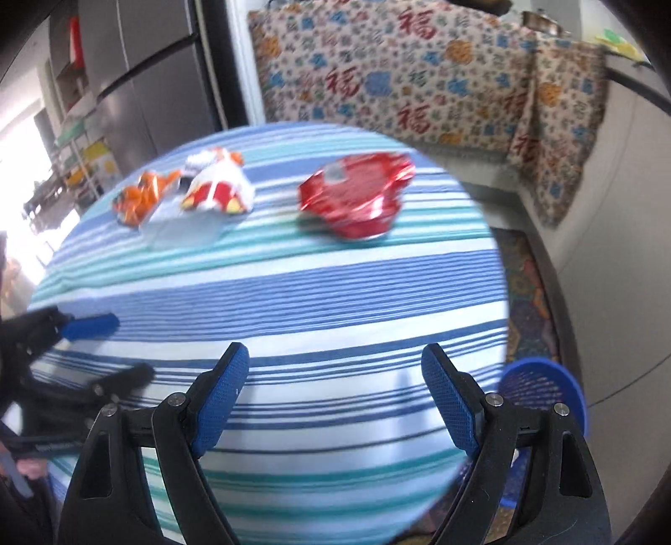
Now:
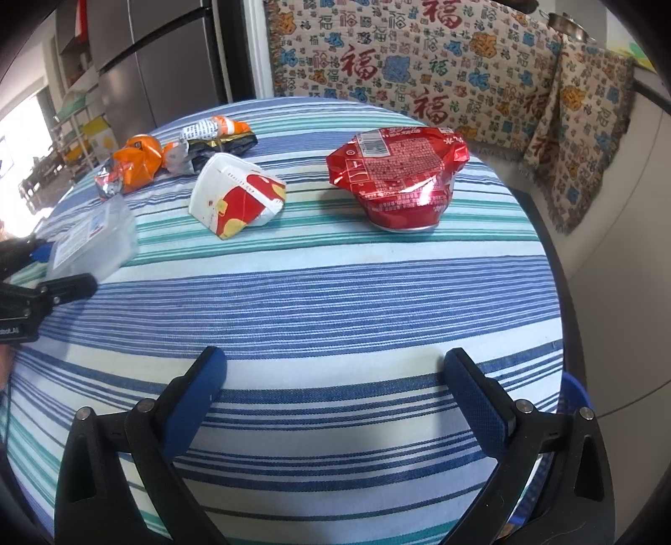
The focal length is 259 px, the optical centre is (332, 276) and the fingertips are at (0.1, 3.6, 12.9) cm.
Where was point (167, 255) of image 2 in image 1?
[179, 269]
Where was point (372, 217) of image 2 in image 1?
[333, 231]
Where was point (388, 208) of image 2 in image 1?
[344, 224]
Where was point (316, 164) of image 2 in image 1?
[294, 190]
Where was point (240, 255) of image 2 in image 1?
[236, 265]
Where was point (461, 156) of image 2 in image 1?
[406, 175]
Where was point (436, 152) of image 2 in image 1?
[385, 174]
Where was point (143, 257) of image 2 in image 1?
[160, 271]
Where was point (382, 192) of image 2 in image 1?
[338, 211]
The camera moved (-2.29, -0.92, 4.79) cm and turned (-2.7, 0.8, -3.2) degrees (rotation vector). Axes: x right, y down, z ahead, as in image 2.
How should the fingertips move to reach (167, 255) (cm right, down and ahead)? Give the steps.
Match in image 1: (179, 269)
Lens distortion: too large to triangulate
Estimated depth: about 15.3 cm
Right of the camera: about -11.5 cm
Down from the camera: about -1.5 cm
From the fingertips = (right, down, depth) - fingertips = (-11.5, -1.5, 15.3) - (0.1, 3.6, 12.9) = (-11.6, -5.1, 2.4) cm
Between the fingers? no
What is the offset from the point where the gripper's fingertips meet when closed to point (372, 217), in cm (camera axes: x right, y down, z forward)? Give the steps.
Match in image 1: (333, 231)
Lens distortion: small
Without the rotation = (333, 231) rotated by (2.7, -0.8, 3.2) degrees = (332, 218)
Shift in x = 332 - 372 = -40 px
Pixels from centre = 332 - 332 = 0 px
Depth = (focal length * move right - pixels from centre * move ahead) / shift = (259 * (-2.29) - 0 * 4.79) / (-40) = (-593.11 - 0) / (-40) = -593.11 / (-40) = 14.8 cm
Right of the camera = (x - centre x) * depth / focal length = (372 - 332) * 14.8 / 259 = 2.3 cm
Down from the camera = (y - centre y) * depth / focal length = (217 - 276) * 14.8 / 259 = -3.4 cm
From the fingertips = (right, down, depth) - fingertips = (2.3, -3.4, 14.8) - (0.1, 3.6, 12.9) = (2.2, -7.0, 1.9) cm
Between the fingers? no
